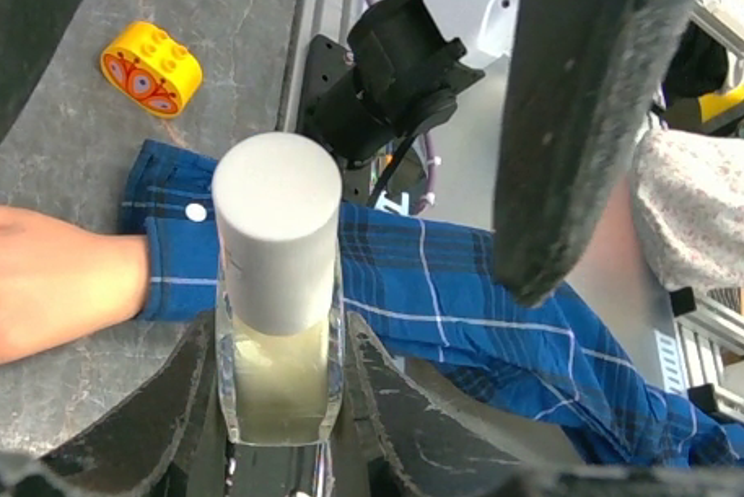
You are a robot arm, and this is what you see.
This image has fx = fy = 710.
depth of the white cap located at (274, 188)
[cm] about 8.3 cm
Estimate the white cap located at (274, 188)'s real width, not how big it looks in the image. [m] about 0.014 m
